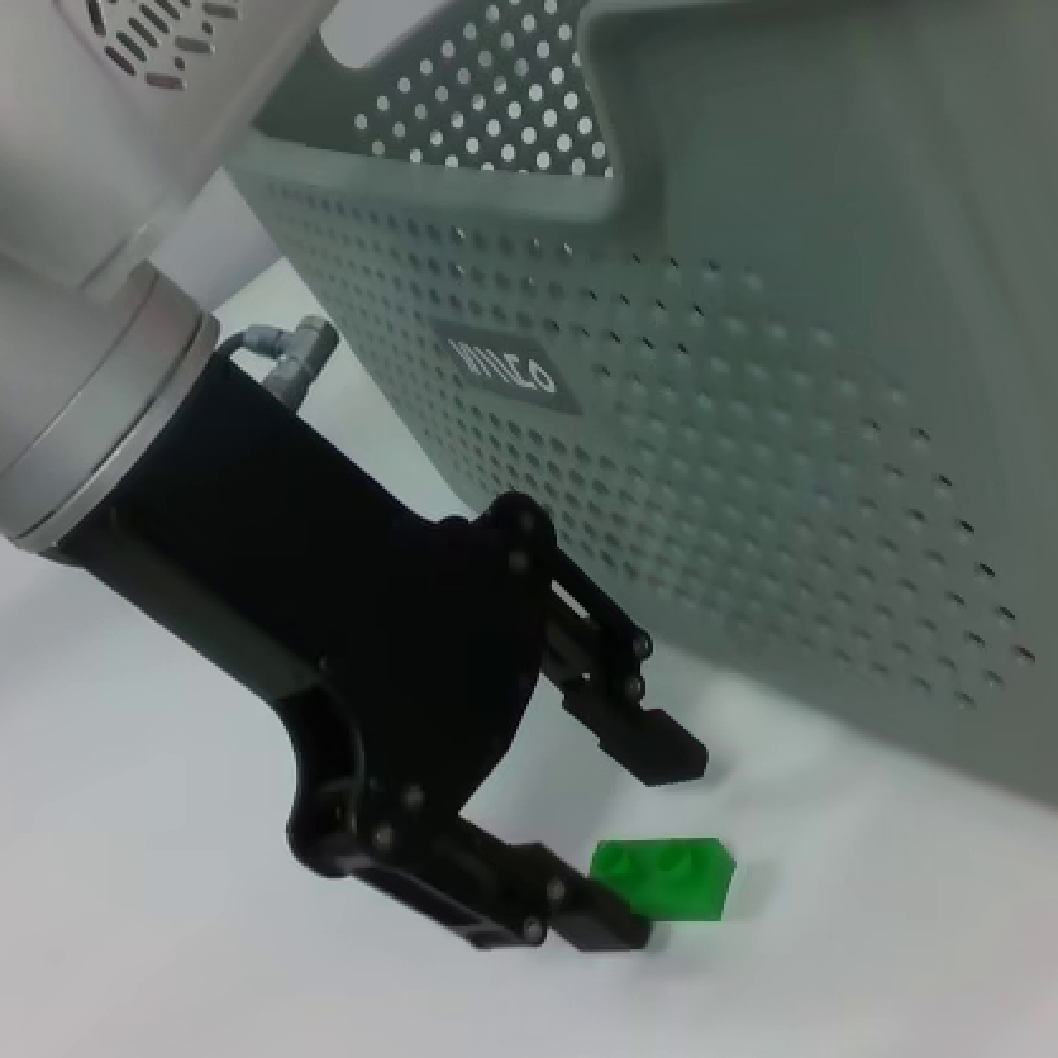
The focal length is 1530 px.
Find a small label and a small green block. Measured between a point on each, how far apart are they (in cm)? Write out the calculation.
Small label: at (510, 365), depth ≈ 34.5 cm
Small green block: at (672, 882), depth ≈ 33.5 cm
Gap across the image ≈ 11.9 cm
Depth gap = 34.5 − 33.5 = 1.0 cm
Total distance = √(gap across the image² + depth gap²) = √(11.9² + 1.0²) = 11.9 cm
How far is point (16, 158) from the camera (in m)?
0.201
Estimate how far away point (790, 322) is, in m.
0.243
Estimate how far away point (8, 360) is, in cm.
23.5
